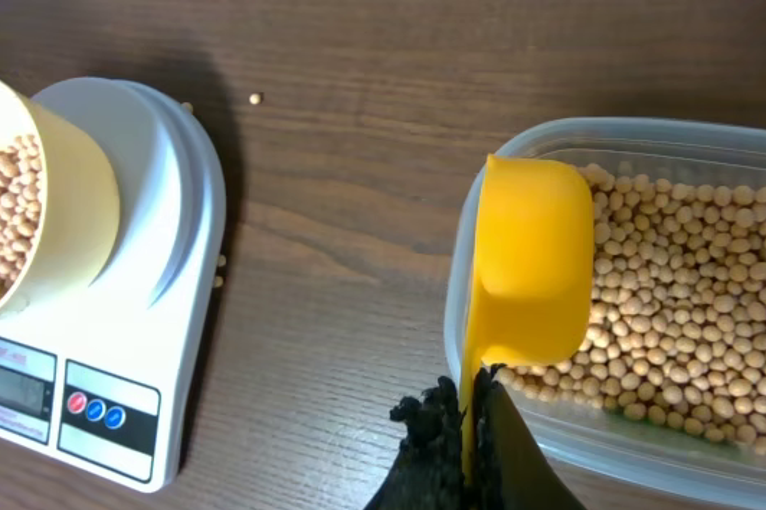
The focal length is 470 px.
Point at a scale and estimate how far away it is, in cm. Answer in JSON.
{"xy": [97, 350], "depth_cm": 25.7}
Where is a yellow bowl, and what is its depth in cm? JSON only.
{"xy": [79, 203], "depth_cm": 21.0}
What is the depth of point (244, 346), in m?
0.264
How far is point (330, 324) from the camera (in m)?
0.253
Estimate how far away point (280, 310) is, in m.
0.260
